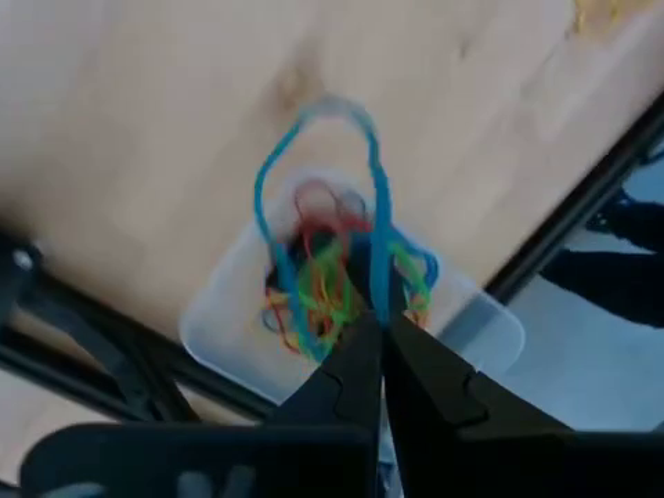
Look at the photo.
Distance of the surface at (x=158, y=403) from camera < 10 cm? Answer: No
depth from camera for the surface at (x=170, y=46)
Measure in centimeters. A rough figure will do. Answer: 28
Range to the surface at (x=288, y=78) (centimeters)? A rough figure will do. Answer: 29
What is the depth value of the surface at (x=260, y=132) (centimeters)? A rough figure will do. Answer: 30
